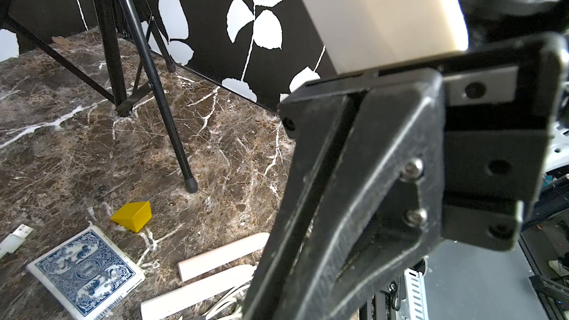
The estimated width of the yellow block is 4 centimeters.
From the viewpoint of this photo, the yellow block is 30 centimeters away.
